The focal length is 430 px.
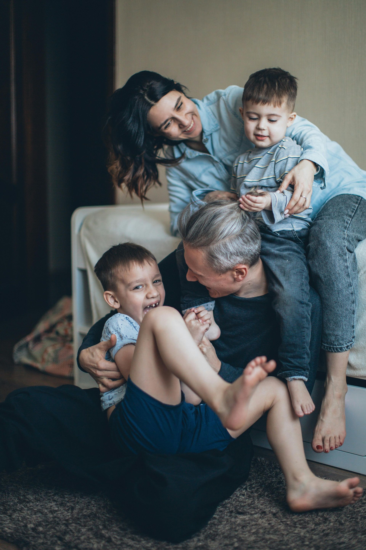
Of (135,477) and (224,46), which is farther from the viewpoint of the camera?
(224,46)

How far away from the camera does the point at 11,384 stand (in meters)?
1.72

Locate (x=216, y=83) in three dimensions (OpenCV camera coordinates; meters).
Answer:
(0.17, -0.97, 2.16)

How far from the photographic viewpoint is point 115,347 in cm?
109

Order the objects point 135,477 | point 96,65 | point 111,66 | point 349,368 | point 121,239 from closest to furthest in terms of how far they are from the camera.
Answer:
point 135,477 → point 349,368 → point 121,239 → point 111,66 → point 96,65

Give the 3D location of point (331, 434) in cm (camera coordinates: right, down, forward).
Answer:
(35, 37, 100)

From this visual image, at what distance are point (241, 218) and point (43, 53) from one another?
8.18 feet

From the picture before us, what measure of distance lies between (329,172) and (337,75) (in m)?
0.86

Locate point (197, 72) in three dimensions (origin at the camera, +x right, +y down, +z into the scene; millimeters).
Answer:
(74, -1047, 2207)

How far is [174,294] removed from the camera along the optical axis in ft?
4.20

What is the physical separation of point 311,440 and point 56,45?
3296mm

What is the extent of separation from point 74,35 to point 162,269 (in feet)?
9.05

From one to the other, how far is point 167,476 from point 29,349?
131cm

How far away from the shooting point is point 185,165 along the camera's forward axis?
1.50m

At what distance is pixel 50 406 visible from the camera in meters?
1.07

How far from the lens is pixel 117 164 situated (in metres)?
1.42

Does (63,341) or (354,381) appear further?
(63,341)

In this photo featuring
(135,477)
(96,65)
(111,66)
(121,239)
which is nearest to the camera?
(135,477)

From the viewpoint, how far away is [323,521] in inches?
35.7

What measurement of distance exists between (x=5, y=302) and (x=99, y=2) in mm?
2176

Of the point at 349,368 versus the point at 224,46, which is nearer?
the point at 349,368

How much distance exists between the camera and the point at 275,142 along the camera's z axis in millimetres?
1175

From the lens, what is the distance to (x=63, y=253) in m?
3.58
